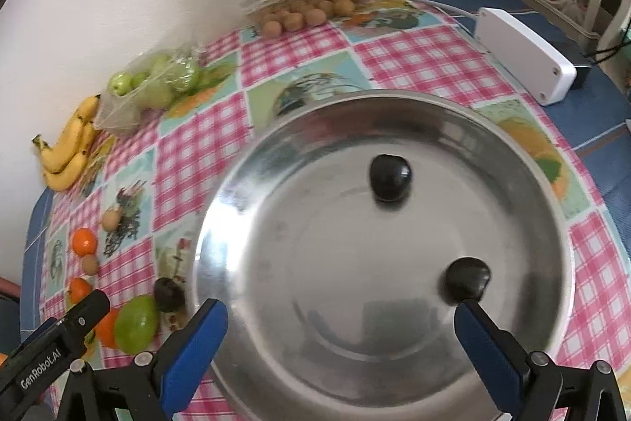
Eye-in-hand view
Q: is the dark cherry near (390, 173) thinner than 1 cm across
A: No
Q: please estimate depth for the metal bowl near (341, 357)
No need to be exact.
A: 15 cm
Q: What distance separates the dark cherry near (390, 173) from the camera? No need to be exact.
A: 16 cm
